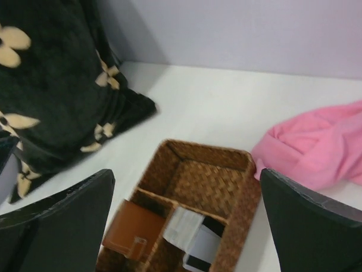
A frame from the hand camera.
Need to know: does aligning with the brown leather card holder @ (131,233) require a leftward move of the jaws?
Yes.
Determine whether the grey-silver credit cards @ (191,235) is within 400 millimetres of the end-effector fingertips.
Yes.
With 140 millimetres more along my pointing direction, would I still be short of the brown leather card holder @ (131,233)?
No.
